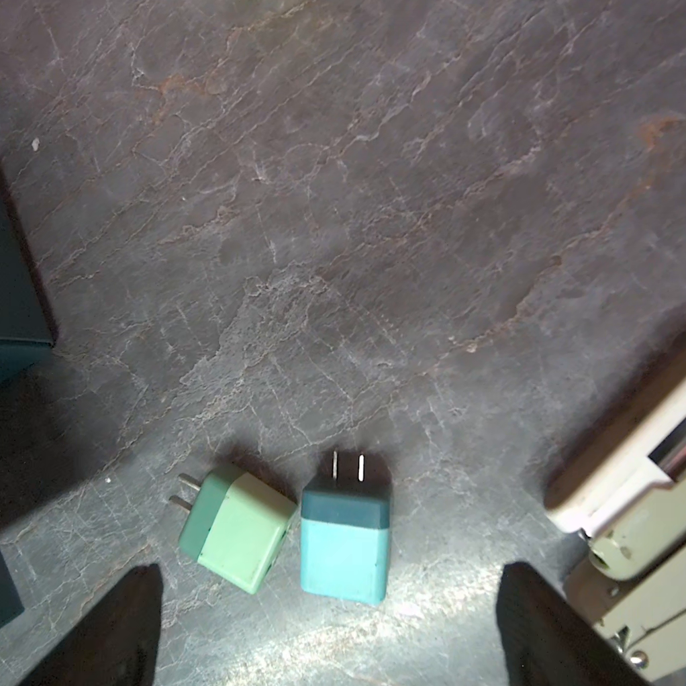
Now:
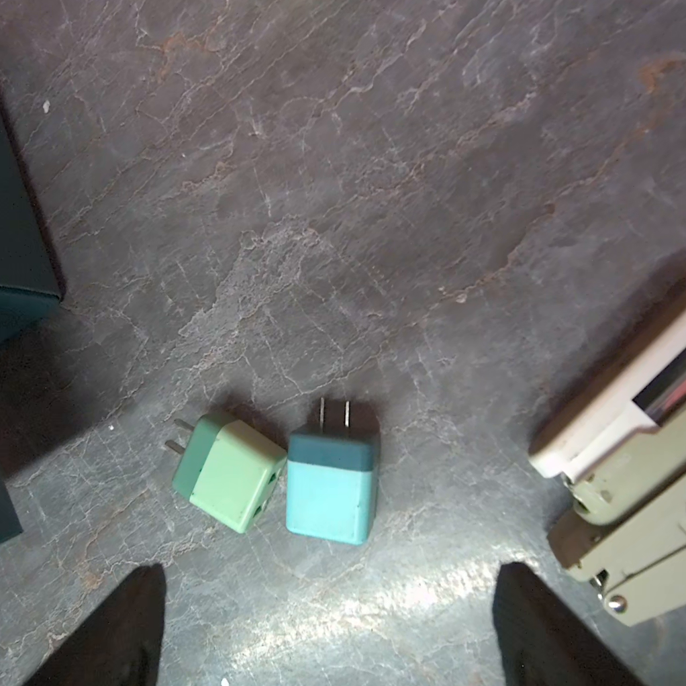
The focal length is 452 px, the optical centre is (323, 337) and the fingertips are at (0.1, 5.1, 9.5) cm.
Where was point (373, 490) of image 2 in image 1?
[389, 546]
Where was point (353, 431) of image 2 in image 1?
[368, 486]
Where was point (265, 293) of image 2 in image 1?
[271, 341]
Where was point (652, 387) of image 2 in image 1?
[665, 443]
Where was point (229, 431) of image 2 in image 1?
[239, 488]
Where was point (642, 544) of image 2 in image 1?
[662, 599]
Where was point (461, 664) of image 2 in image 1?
out of view
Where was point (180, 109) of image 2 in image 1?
[180, 152]
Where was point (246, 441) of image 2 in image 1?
[257, 497]
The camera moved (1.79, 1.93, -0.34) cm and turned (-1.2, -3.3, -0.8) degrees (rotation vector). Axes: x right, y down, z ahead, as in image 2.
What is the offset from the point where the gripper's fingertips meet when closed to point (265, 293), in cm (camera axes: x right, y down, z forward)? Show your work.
Match in image 1: (271, 341)
Lens distortion: small, but non-square pixels can throw off triangulation
Depth by eye ≈ 25.0 cm
Right of the camera ≈ -3.2 cm
Down from the camera ≈ -2.2 cm
Offset = (right, down, depth) - fingertips = (-3.2, -2.2, 25.0) - (0.1, 5.1, 9.5) = (-3.3, -7.3, 15.5) cm
Between the fingers? no
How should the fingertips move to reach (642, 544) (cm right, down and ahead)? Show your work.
Match in image 1: (662, 599)
Lens distortion: small
Without the rotation = (662, 599) rotated by (1.2, 3.3, 0.8) degrees = (696, 603)
Parallax in y = 603 - 544 = 59 px
Pixels from centre = 603 - 337 = 266 px
Depth = (focal length * move down - pixels from centre * move ahead) / parallax = (452 * 1.93 - 266 * (-0.34)) / 59 = (872.36 - (-90.44)) / 59 = 962.8 / 59 = 16.3 cm
Right of the camera ≈ 11.6 cm
Down from the camera ≈ 7.0 cm
Offset = (right, down, depth) - fingertips = (11.6, 7.0, 16.3) - (0.1, 5.1, 9.5) = (11.5, 1.9, 6.8) cm
Between the fingers? no
